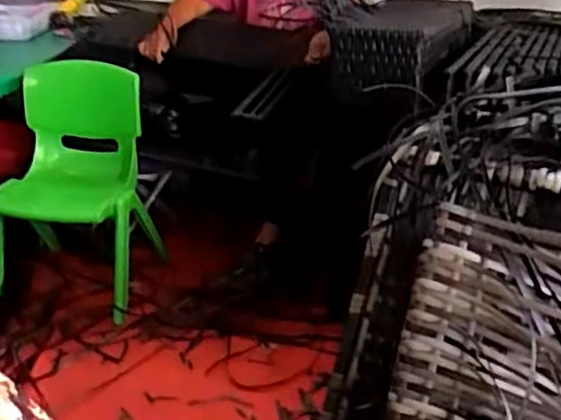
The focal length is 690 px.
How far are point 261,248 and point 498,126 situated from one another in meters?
1.002

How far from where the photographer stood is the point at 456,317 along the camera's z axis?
2.498 ft

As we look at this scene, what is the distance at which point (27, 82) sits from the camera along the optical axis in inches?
66.51

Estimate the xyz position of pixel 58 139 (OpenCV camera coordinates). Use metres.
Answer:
(-0.525, -0.167, 1.650)

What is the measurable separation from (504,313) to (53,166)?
1196 millimetres

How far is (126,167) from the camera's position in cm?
162.9

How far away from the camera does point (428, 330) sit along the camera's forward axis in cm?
76.9

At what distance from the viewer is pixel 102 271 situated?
1736 millimetres

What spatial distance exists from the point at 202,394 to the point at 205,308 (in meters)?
0.274

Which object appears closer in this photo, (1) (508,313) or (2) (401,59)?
(1) (508,313)

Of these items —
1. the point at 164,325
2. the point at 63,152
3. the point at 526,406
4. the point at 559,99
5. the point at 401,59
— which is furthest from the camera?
the point at 63,152

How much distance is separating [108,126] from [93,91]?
3.77 inches

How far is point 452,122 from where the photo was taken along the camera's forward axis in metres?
0.906

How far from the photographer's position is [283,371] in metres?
1.402

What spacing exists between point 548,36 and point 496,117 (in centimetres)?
82.1

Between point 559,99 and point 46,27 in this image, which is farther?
point 46,27

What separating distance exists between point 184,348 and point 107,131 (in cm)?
55.5

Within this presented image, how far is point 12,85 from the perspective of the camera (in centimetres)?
176.2

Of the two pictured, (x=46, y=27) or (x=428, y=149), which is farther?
(x=46, y=27)

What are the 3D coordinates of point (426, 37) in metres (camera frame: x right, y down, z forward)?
(0.283, -0.335, 1.328)

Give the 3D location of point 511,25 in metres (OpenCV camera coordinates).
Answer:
(0.567, -0.452, 1.672)

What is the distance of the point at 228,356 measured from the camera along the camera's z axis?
55.91 inches

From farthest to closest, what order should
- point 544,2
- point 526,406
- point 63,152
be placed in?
point 544,2 > point 63,152 > point 526,406
